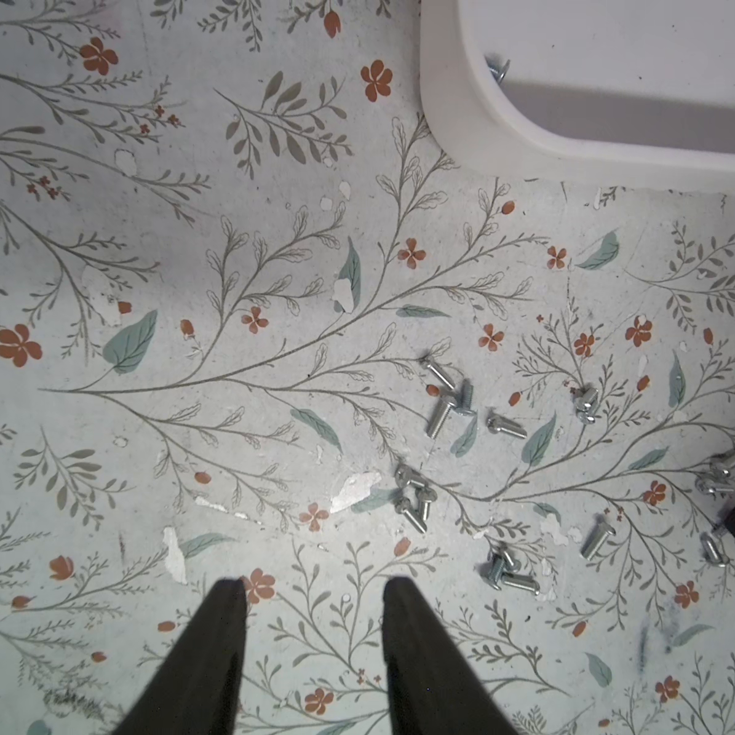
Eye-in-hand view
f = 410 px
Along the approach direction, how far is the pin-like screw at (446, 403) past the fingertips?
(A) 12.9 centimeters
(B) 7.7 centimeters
(A)
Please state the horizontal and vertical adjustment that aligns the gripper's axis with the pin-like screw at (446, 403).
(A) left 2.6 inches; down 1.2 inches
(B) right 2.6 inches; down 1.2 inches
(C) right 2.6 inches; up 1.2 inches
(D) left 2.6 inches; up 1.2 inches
(B)
